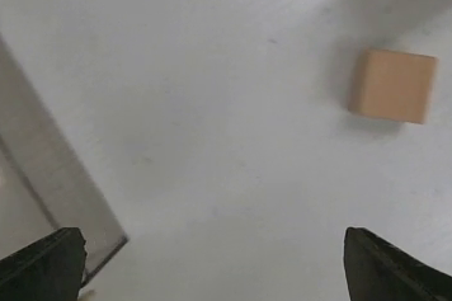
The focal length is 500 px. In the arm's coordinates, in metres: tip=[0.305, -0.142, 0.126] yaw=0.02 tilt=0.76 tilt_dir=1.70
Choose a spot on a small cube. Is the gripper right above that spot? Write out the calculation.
Small cube: at (394, 80)
Spot straight below the gripper: (243, 183)
Gap right in the picture: about 0.070 m
Gap up in the picture: about 0.051 m
Picture right, in the arm's axes = (cos(yaw), sin(yaw)) = (cos(0.02), sin(0.02)) = (1.000, 0.020)
Picture up, in the arm's axes = (-sin(yaw), cos(yaw)) = (-0.020, 1.000)
Move = gap right * picture right + gap up * picture up = 0.070 * (1.000, 0.020) + 0.051 * (-0.020, 1.000) = (0.069, 0.052) m
Target = tip + move = (0.305, -0.142) + (0.069, 0.052) = (0.374, -0.090) m
Length of the move = sqrt(0.069^2 + 0.052^2) = 0.086 m
Lined up (within 0.02 m)? 0.086 >= 0.02, so no
